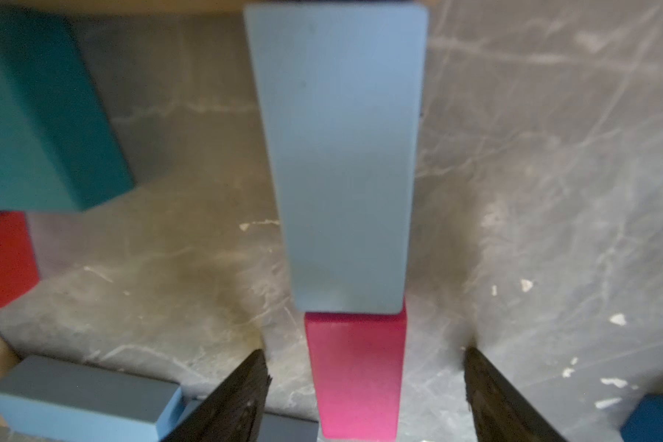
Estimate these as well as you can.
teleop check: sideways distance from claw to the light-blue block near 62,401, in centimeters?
left 11.3
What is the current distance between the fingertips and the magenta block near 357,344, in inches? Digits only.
1.2
